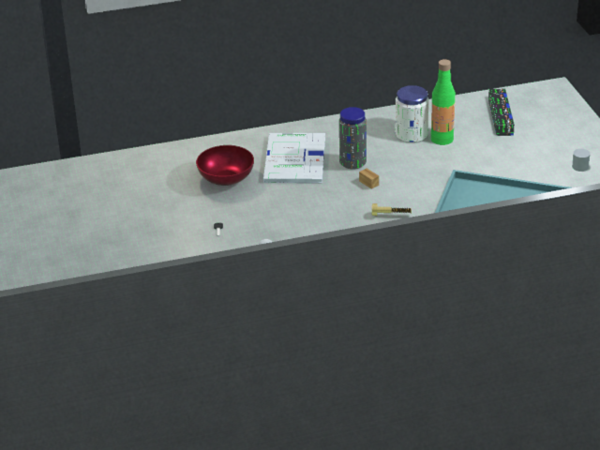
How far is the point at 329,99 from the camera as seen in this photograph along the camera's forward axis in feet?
19.159

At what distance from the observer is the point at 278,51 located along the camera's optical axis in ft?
20.232

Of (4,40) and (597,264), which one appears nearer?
(597,264)

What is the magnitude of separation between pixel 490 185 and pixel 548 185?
14.5cm

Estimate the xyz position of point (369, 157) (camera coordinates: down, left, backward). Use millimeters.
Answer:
(-174, -181, -3917)

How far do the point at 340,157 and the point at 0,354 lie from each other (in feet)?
3.889

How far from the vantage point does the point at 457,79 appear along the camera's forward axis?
5.943 metres

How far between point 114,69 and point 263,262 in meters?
3.161

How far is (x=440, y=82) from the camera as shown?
3.868 meters

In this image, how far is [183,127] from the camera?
5.700 metres

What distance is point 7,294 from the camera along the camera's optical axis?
2950 mm

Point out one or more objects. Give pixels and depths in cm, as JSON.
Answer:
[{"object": "box", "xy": [501, 112], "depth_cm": 401.4}, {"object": "jar", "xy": [352, 138], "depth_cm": 381.5}]

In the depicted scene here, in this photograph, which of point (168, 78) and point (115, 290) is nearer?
point (115, 290)

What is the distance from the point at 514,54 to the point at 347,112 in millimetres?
2427

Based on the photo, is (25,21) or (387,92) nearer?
(387,92)

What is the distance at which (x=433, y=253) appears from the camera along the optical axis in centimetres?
317.4

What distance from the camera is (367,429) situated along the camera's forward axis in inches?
134.44

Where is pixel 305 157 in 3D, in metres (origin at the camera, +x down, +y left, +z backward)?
(-0.176, -0.013, -3.905)
